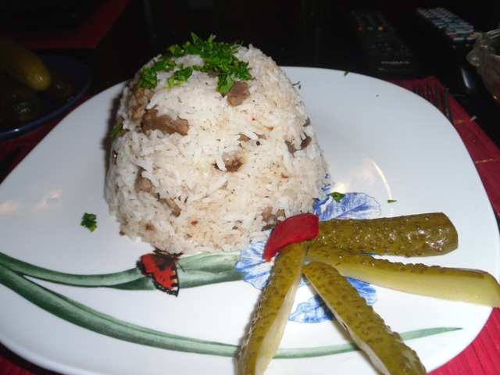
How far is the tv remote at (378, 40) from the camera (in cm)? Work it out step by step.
Edges: (366, 10), (399, 77)
Physical size: about 8.3 cm
Apparent size = sqrt((399 - 366)^2 + (77 - 10)^2) = 75 px
Focal length: about 400 px
Distance = focal length * physical size / apparent size = 400 * 8.3 / 75 = 44.3 cm
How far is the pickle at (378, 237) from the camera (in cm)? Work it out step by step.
Edges: (314, 242), (457, 232)
Physical size: about 7.4 cm
Apparent size = sqrt((457 - 314)^2 + (242 - 232)^2) = 143 px
Distance = focal length * physical size / apparent size = 400 * 7.4 / 143 = 20.7 cm
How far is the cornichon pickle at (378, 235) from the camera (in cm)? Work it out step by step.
Edges: (314, 242), (457, 232)
Physical size: about 7.4 cm
Apparent size = sqrt((457 - 314)^2 + (242 - 232)^2) = 143 px
Distance = focal length * physical size / apparent size = 400 * 7.4 / 143 = 20.7 cm
